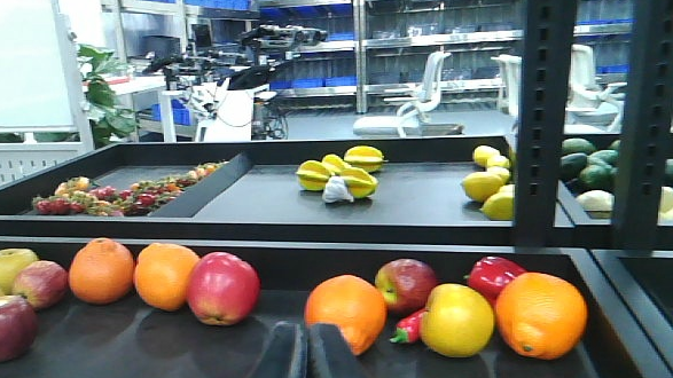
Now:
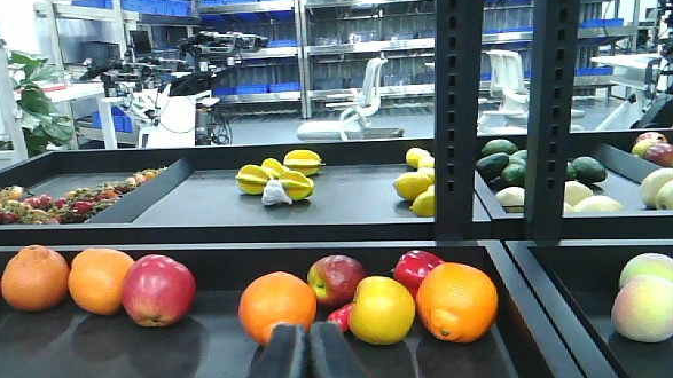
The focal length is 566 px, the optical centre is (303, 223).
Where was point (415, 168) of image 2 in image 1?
[484, 168]
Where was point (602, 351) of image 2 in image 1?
out of view
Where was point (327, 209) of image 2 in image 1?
[390, 208]
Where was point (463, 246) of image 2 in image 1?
[545, 254]
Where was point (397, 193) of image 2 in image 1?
[465, 193]
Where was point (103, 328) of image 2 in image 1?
[167, 324]
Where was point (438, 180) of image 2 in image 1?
[519, 182]
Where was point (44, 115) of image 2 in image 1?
[108, 107]
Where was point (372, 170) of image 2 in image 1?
[436, 168]
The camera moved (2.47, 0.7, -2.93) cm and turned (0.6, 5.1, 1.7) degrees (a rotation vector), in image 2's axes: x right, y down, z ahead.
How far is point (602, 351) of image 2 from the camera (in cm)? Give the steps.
In image 1: out of view, so can't triangulate
Depth ≈ 60.6 cm
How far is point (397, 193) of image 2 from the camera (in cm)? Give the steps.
In image 1: (465, 193)
Lens distortion: small
Corrected for the turn = (465, 193) rotated by (-0.6, -5.1, -1.7) degrees = (411, 196)
Parallax in x = 411 - 397 = 14 px
Pixels from centre = 411 - 303 = 108 px
Depth = (focal length * move right - pixels from centre * move ahead) / parallax = (566 * 2.47 - 108 * (-2.93)) / 14 = (1398.02 - (-316.44)) / 14 = 1714.46 / 14 = 122.5 cm
